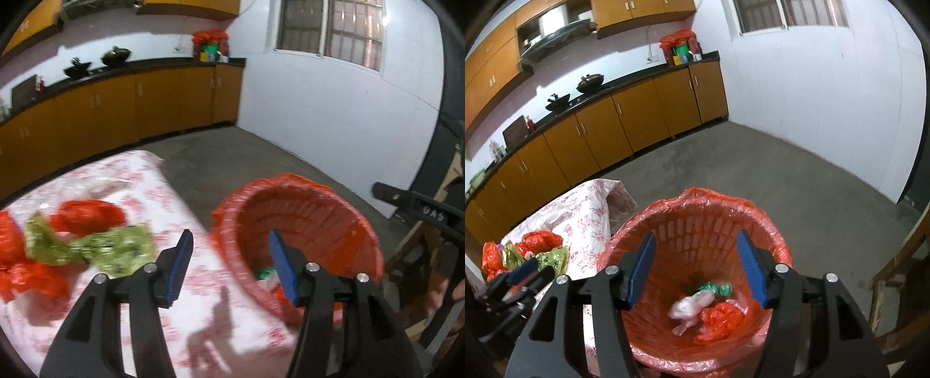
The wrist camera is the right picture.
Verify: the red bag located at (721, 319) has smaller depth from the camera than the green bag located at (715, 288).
yes
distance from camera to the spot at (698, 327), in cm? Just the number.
33.6
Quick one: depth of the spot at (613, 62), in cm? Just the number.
153.7
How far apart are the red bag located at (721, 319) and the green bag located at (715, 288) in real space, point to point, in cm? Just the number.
9.1
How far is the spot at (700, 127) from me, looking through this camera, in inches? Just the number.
78.9
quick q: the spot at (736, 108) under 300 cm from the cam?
yes
